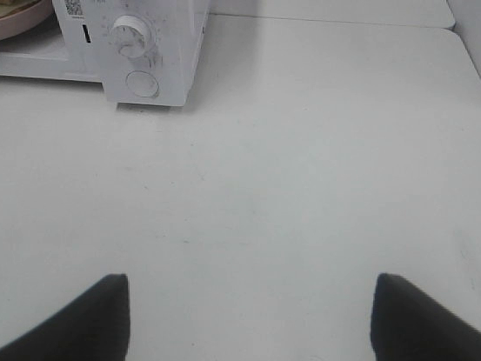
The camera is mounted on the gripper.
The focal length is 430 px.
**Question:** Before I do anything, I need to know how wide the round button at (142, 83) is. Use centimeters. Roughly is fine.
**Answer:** 4

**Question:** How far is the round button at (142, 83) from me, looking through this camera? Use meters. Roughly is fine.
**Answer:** 0.49

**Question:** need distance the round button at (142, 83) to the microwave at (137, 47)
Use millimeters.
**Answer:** 59

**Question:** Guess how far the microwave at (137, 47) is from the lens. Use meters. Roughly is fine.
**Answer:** 0.44

